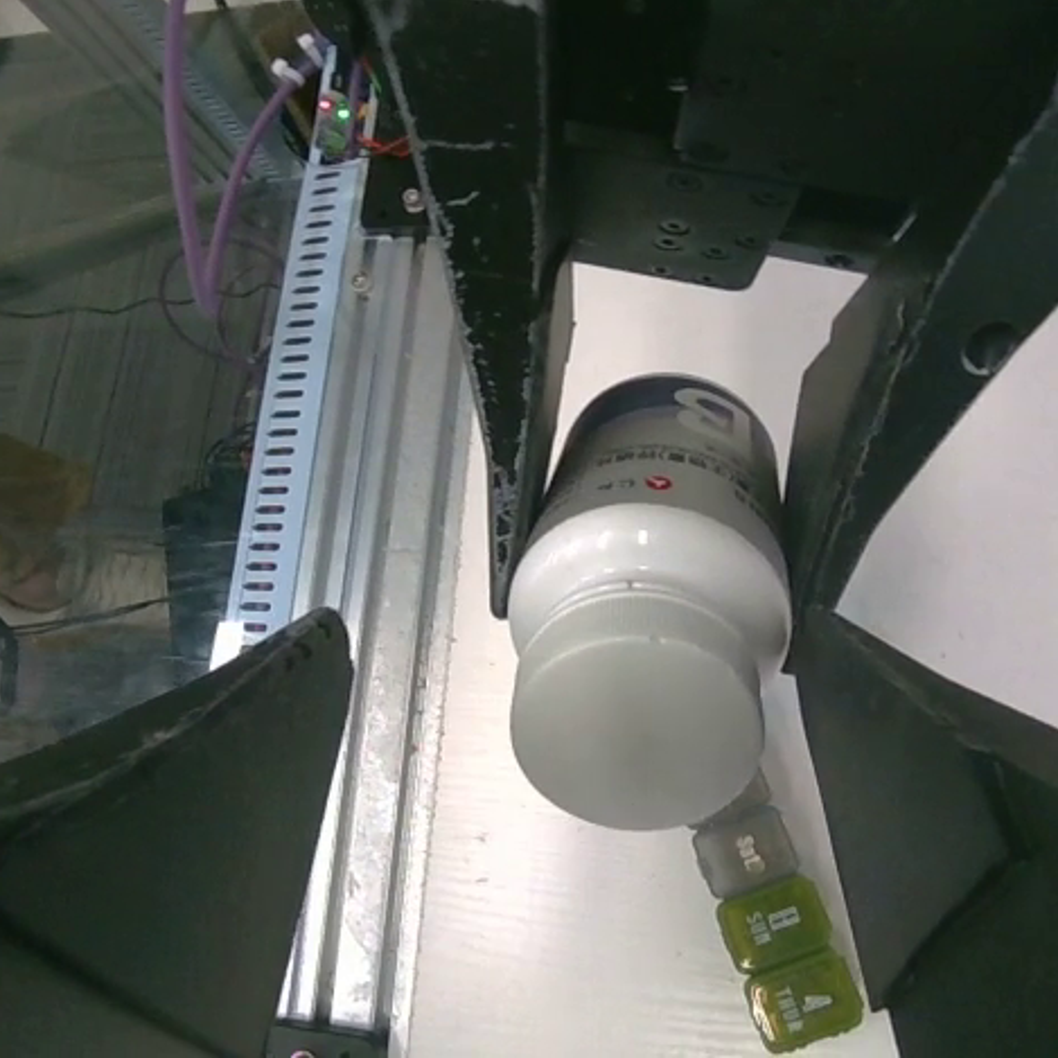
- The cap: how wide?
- 1.5 inches
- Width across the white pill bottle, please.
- 1.9 inches
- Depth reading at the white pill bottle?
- 5.3 inches
